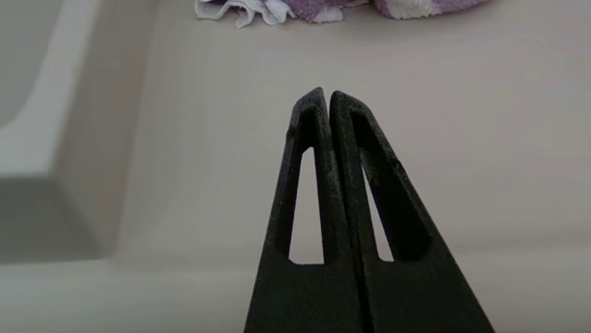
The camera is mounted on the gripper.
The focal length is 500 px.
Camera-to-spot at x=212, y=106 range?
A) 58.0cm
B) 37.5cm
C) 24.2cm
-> C)
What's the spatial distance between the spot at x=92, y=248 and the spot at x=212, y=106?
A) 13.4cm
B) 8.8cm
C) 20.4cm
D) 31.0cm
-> B)
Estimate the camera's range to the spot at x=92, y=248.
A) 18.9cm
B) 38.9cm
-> A)
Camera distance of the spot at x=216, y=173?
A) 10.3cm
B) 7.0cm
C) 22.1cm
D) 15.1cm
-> C)
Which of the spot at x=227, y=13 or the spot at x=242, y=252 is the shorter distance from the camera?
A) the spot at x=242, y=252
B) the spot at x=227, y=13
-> A)
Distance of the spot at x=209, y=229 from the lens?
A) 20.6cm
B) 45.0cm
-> A)
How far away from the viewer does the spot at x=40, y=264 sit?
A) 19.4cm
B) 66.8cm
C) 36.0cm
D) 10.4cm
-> A)
